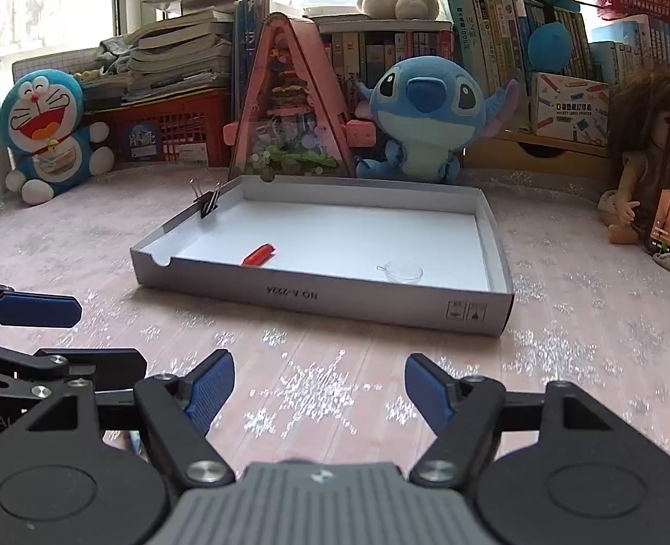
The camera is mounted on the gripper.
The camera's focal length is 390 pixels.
1. I want to know how far the spot at pixel (262, 145) is from the spot at pixel (101, 65). [mm] No need to be exact. Format: JSON
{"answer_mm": 461}
2. Are the camera and the spot at pixel (101, 65) separated by more than 400 millimetres? Format: JSON
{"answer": true}
3. What's the range from the camera to the spot at pixel (250, 335) (mm)? No need to be exact. Format: JSON
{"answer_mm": 264}
4. Camera distance of the spot at pixel (472, 33) (mm)? No need to be exact. Format: JSON
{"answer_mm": 507}
5. Find the depth of the spot at pixel (343, 94). [mm] No need to be exact. Format: JSON
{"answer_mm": 574}
6. How far is the spot at pixel (510, 13) from me, looking through this camera (mm)? No need to be exact. Format: JSON
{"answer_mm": 475}
7. does the camera sit more than 230 millimetres from the spot at pixel (247, 5)
Format: JSON
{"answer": true}
8. Quick one: depth of the spot at pixel (262, 145) (mm)? No need to be exact. Format: JSON
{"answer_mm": 527}
